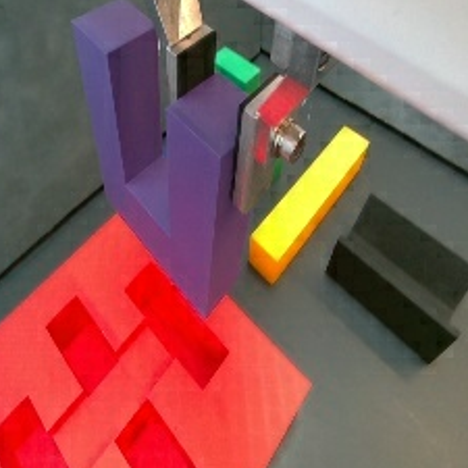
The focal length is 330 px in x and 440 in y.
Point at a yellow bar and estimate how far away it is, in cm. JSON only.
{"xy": [302, 209], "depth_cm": 37.4}
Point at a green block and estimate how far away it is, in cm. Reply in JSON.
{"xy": [242, 71], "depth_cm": 39.8}
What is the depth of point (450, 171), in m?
0.446
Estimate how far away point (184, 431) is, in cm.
25.1
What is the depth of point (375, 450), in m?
0.288
